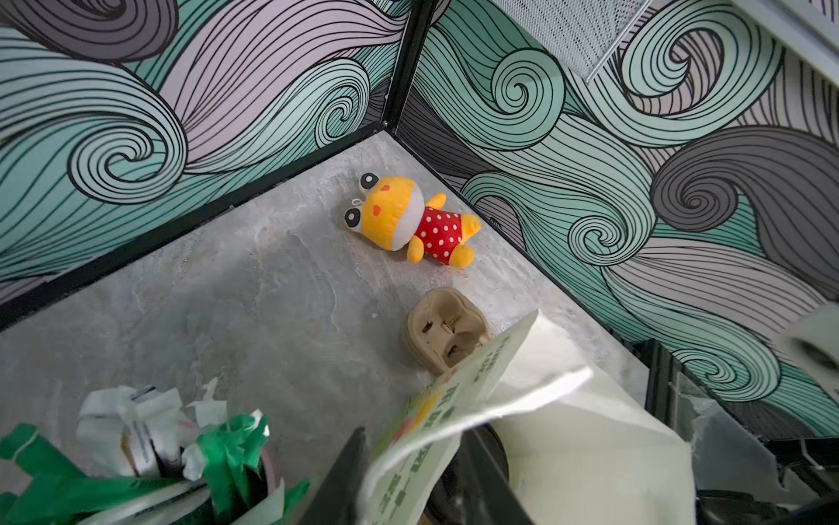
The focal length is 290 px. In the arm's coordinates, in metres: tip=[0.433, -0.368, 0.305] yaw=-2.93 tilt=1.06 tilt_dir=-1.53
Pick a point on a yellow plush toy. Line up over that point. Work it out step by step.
Yellow plush toy: at (408, 218)
Spot straight below the gripper: (330, 464)
Gap right in the image: about 0.068 m
Gap up in the image: about 0.295 m
Image right, in the arm's axes = (cos(yaw), sin(yaw)) = (cos(-2.93), sin(-2.93)) = (-0.978, -0.210)
Image up, in the arm's axes = (-sin(yaw), cos(yaw)) = (0.210, -0.978)
Move = gap right * image right + gap up * image up = 0.068 * (-0.978, -0.210) + 0.295 * (0.210, -0.978) = (-0.005, -0.303) m
New position = tip + move = (0.433, -0.368) + (-0.005, -0.303) = (0.428, -0.671) m
Distance to move = sqrt((-0.005)^2 + (-0.303)^2) = 0.303 m
Lined up already (within 0.02 m)? 0.303 >= 0.02, so no
